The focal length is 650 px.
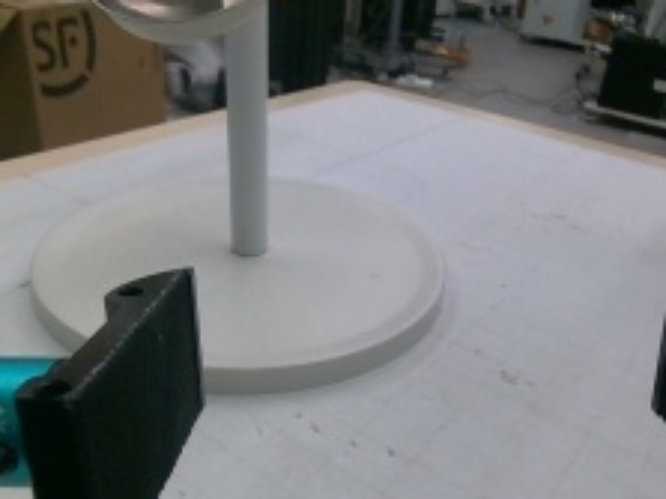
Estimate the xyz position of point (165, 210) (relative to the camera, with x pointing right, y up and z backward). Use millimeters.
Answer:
(-97, 22, -384)

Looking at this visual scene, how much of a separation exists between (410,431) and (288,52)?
1387 mm

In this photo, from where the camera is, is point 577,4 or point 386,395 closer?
point 386,395

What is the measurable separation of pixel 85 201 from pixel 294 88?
1187mm

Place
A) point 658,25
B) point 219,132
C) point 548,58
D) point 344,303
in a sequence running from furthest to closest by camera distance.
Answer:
point 548,58
point 658,25
point 219,132
point 344,303

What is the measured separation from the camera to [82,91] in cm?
185.7

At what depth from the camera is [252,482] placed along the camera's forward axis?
222 millimetres

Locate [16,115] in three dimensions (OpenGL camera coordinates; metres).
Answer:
(-0.833, 0.353, -1.770)

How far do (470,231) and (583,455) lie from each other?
7.78 inches

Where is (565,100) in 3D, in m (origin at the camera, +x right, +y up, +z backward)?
(1.308, 0.835, -3.599)

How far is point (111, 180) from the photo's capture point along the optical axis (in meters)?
0.447

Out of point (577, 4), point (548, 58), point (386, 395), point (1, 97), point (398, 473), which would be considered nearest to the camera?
point (398, 473)

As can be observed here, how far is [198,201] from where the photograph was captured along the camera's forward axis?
1.306ft

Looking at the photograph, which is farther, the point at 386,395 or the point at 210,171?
the point at 210,171

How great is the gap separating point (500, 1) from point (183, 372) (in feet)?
19.059

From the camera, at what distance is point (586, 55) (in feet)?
15.247

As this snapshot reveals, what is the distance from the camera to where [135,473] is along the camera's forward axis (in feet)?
0.255

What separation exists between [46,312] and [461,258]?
223 mm

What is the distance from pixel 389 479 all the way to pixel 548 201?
1.014 feet

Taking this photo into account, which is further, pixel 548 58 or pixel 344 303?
pixel 548 58

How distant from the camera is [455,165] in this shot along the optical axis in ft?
1.741

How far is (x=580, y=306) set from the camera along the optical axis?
1.128 feet

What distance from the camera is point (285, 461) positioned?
232mm
